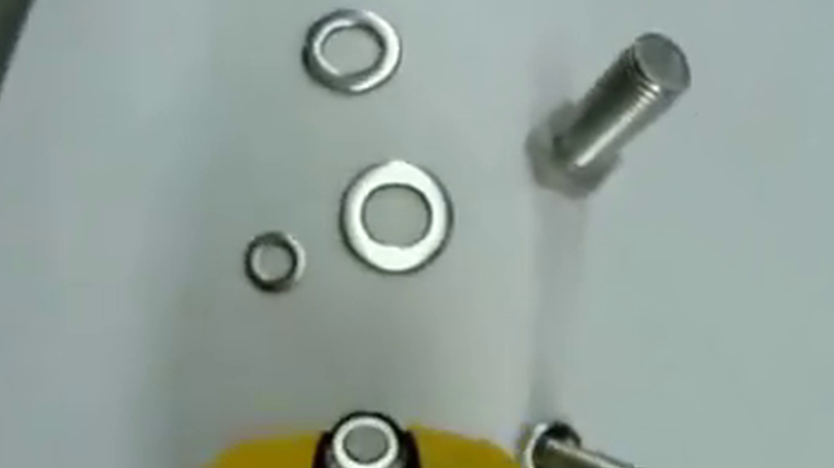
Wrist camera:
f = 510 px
- the small washer near <343, 22> distance from viewpoint (centimetres): 17.8
- the small washer near <343, 22> est. width (centimetres): 3.4
